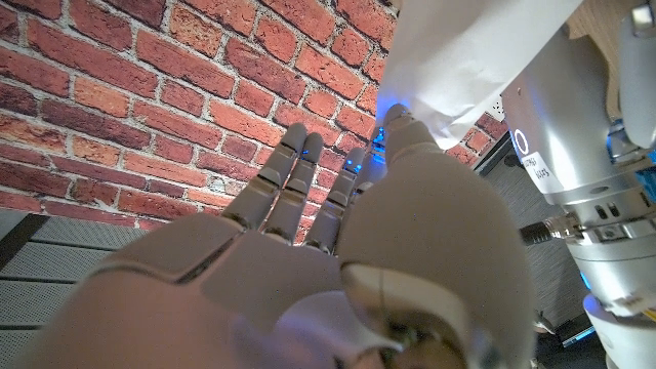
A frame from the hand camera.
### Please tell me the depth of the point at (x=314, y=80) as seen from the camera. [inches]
It's roughly 22.2 inches from the lens.

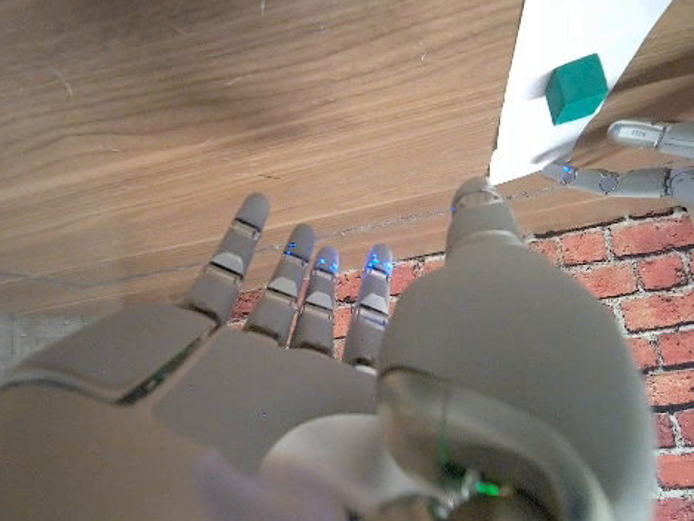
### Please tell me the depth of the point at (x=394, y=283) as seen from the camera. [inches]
It's roughly 28.0 inches from the lens.

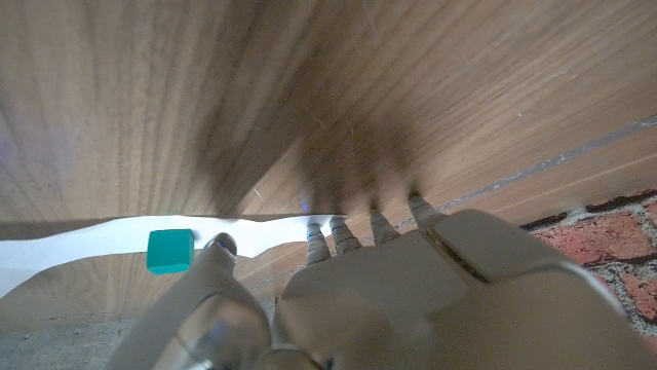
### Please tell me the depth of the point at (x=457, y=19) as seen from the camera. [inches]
It's roughly 2.8 inches from the lens.

